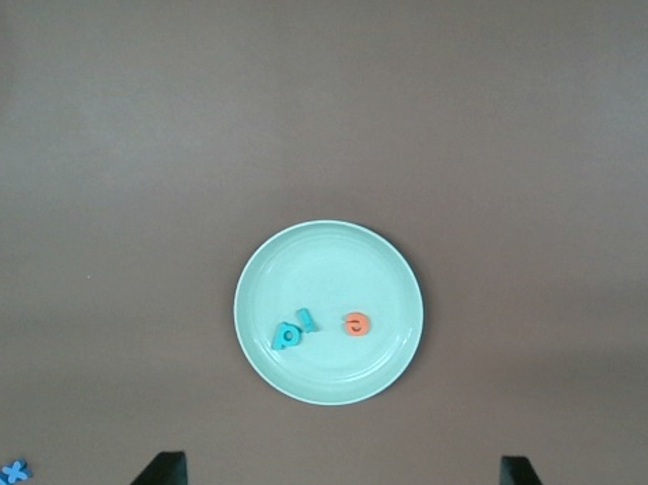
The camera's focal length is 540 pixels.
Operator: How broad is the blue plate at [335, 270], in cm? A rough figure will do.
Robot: 20 cm
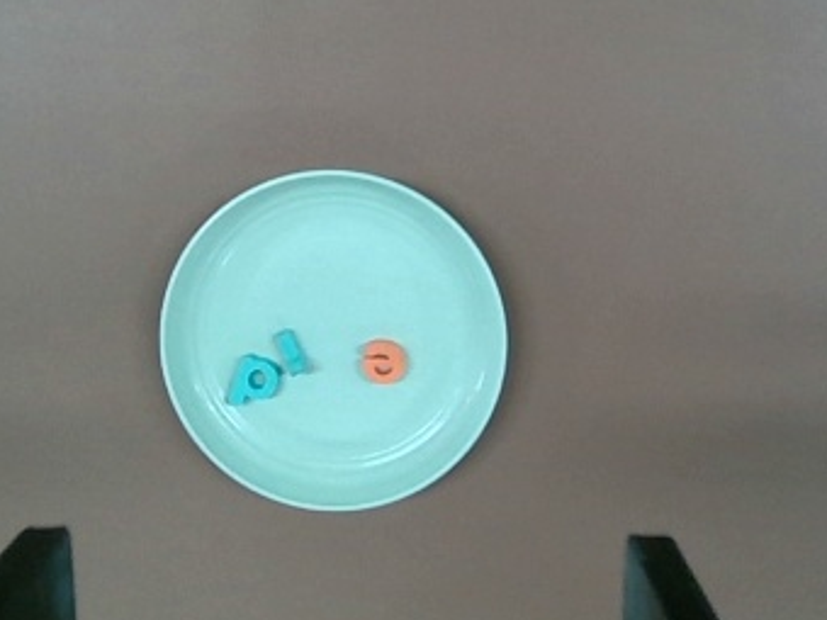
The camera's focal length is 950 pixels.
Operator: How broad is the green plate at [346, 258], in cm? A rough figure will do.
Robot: 20 cm
